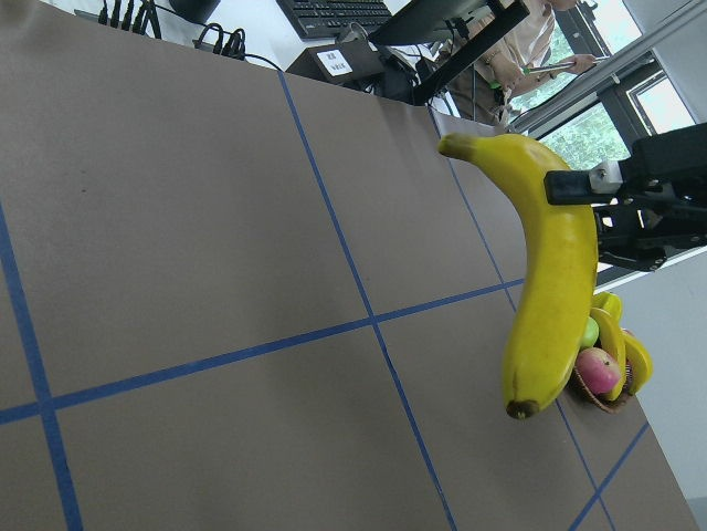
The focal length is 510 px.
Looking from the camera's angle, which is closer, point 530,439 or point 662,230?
point 662,230

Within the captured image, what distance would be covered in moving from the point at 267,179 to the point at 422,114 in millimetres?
502

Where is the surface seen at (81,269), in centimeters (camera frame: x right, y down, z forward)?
(-23.7, 0.1, 44.6)

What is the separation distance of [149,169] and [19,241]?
155 mm

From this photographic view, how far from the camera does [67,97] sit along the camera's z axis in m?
0.505

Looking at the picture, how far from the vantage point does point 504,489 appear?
2.385ft

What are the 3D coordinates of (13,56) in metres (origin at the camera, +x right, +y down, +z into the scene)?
(-0.322, -0.199, 0.482)

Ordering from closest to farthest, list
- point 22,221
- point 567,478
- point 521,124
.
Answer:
point 22,221 → point 567,478 → point 521,124

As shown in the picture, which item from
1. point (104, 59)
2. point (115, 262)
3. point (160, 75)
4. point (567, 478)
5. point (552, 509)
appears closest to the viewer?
point (115, 262)

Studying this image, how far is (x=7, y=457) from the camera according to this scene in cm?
35.8

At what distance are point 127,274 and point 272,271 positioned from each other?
0.167 m

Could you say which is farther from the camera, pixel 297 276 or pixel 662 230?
pixel 297 276

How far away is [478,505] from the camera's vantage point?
677 mm

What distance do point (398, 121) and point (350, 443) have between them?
614 millimetres

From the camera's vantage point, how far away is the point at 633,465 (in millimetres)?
1047

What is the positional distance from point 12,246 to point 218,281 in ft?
0.610

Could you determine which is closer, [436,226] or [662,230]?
[662,230]

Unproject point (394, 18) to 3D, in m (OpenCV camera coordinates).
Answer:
(0.075, -0.448, 0.922)

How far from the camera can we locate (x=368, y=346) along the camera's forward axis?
655mm

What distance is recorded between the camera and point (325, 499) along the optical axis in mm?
520

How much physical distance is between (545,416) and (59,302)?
0.773 m

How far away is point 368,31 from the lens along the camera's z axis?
4.043 feet

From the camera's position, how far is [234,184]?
0.611m
